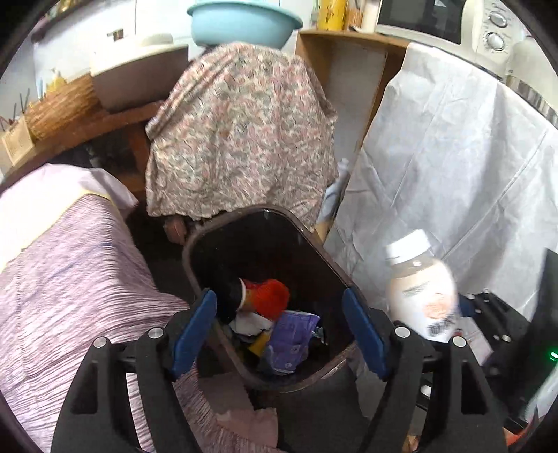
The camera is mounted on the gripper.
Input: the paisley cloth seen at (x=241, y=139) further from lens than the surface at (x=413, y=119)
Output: yes
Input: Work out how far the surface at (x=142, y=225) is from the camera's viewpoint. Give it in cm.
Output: 68.3 cm
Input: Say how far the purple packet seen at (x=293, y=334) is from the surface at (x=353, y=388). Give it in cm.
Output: 46.2 cm
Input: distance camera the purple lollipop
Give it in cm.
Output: I don't see the purple lollipop anywhere in the frame.
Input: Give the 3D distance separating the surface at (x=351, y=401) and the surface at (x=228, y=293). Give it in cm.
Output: 60.9 cm
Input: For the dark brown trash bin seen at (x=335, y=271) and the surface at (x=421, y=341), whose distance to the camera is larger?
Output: the dark brown trash bin seen at (x=335, y=271)
